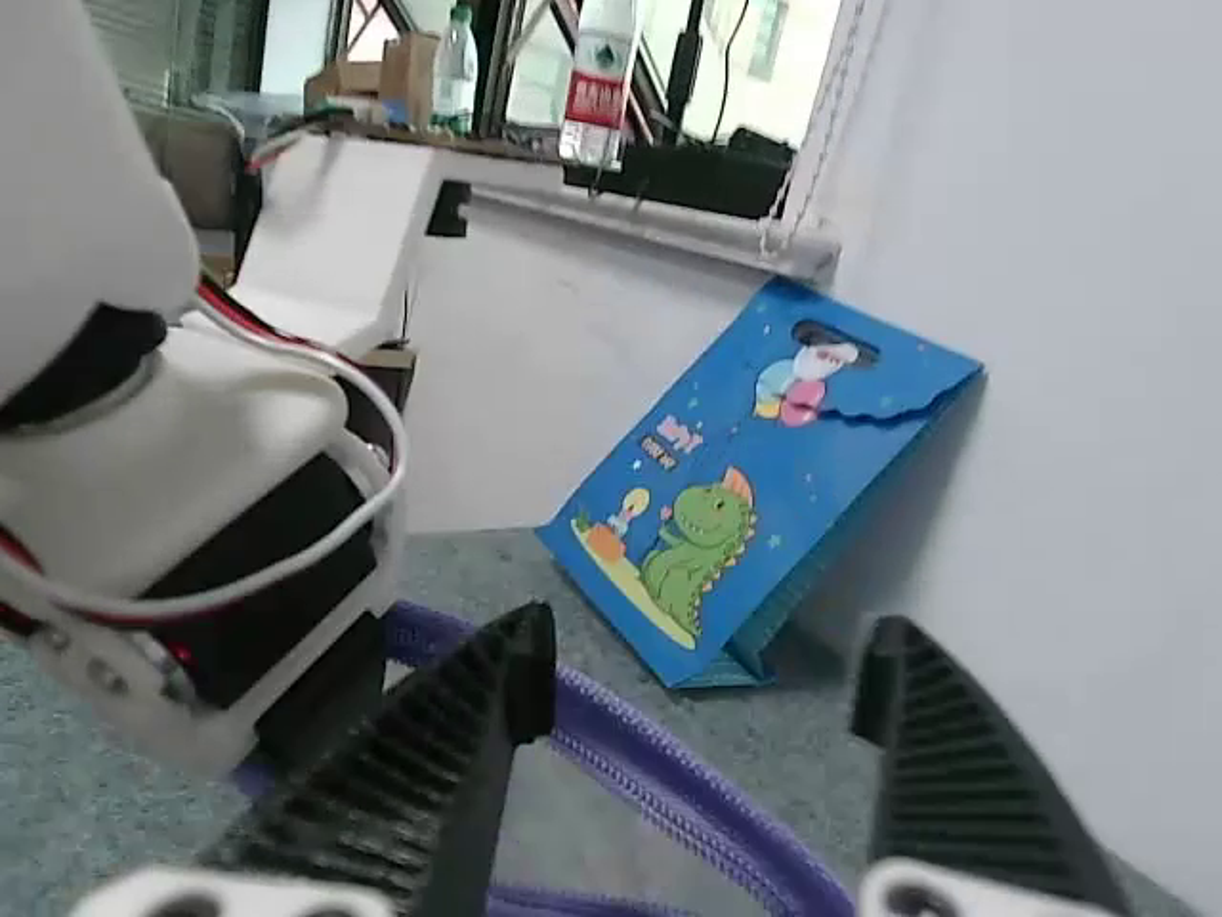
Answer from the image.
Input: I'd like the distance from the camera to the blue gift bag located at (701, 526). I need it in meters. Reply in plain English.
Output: In camera coordinates, the blue gift bag located at (701, 526) has a depth of 0.538 m.
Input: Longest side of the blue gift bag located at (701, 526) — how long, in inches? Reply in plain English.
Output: From one end to the other, the blue gift bag located at (701, 526) is roughly 10.0 in.
